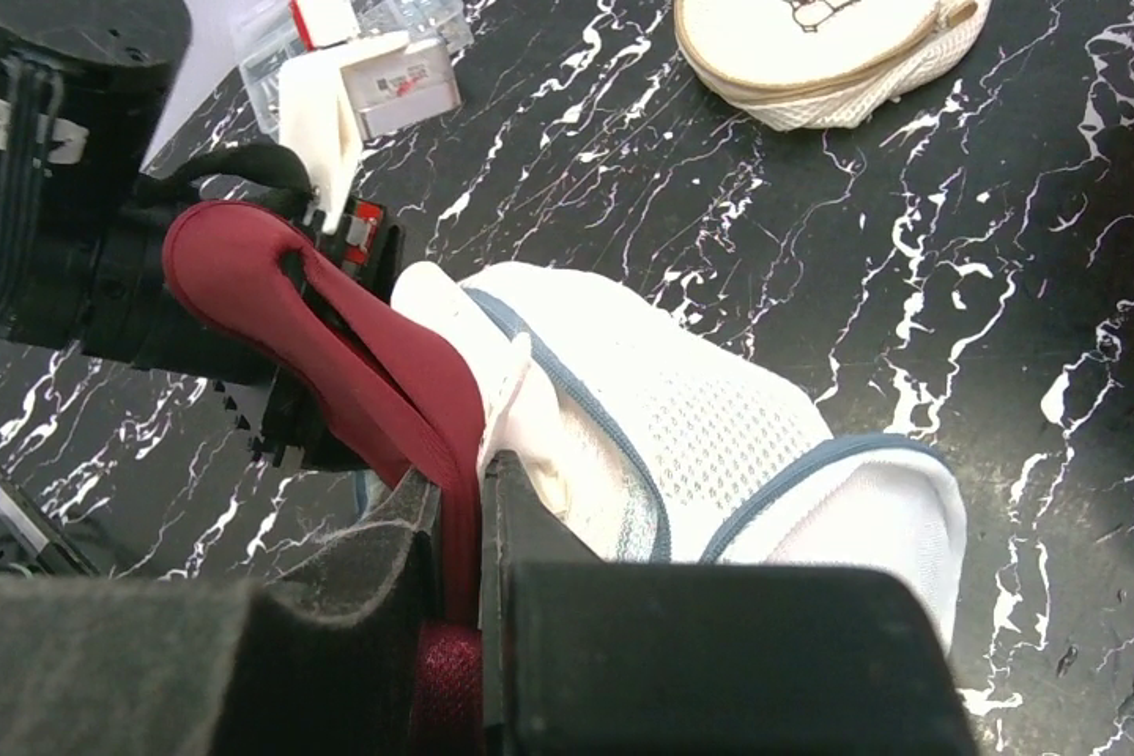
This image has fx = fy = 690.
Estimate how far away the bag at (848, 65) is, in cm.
39.9
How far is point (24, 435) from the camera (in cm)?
54.9
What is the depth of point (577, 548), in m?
0.090
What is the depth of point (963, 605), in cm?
28.1
